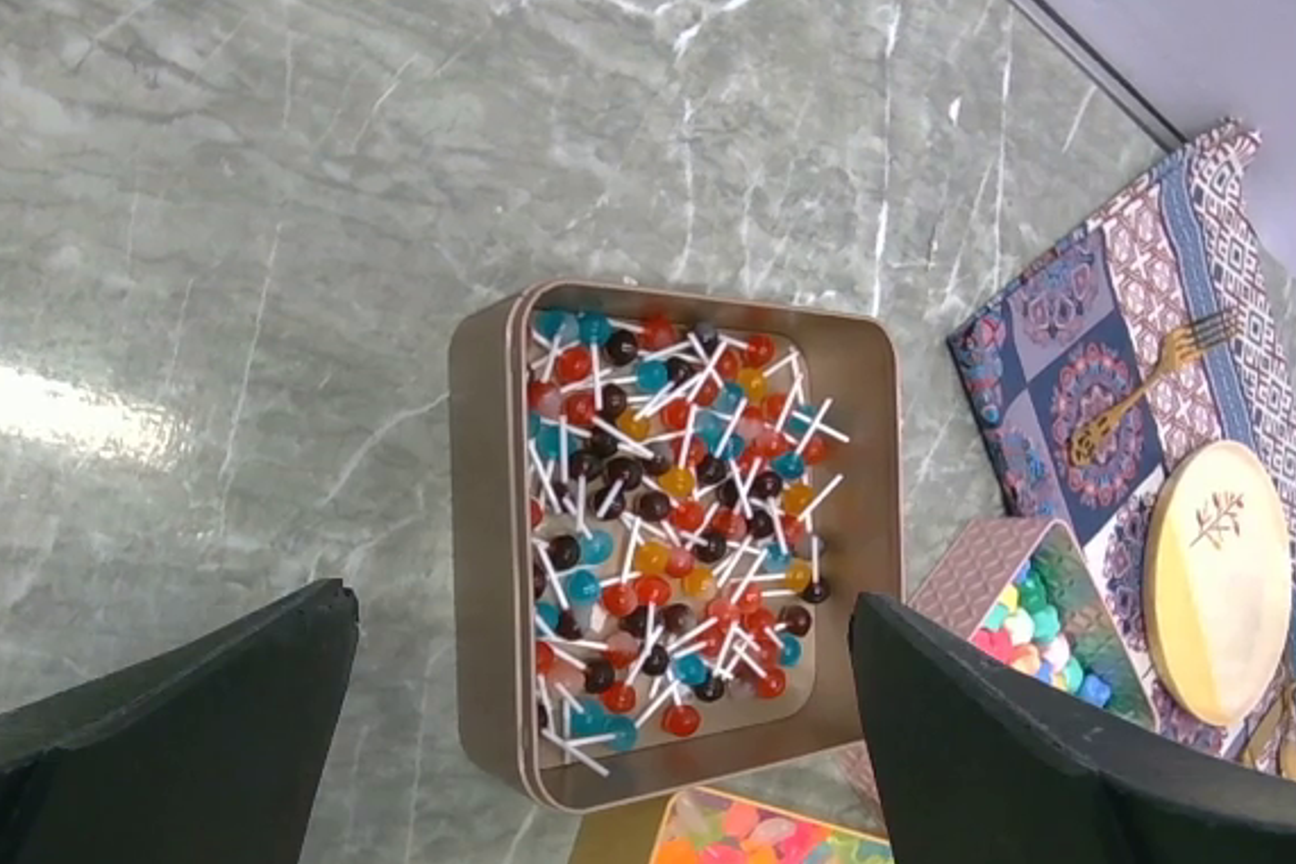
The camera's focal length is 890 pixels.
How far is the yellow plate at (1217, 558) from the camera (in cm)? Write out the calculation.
Actual size ≈ 20.5 cm
Opposite edges: (1217, 443), (1217, 724)
Apparent size = 724 - 443 = 281 px
Depth = focal length · actual size / apparent size = 890 · 20.5 / 281 = 64.9 cm
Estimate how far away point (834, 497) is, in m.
0.424
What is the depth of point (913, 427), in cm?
47.9
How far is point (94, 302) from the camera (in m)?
0.273
